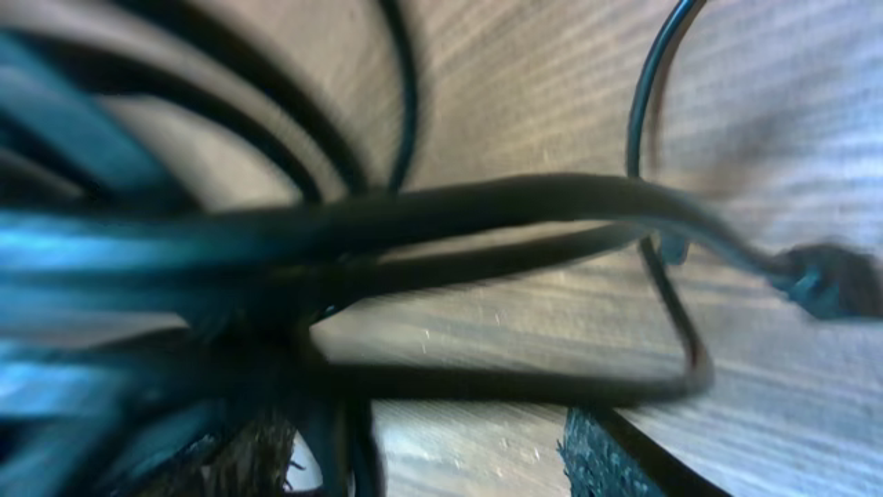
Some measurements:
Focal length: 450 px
fingertip distance (the small black plug seen at (832,289))	0.124 meters
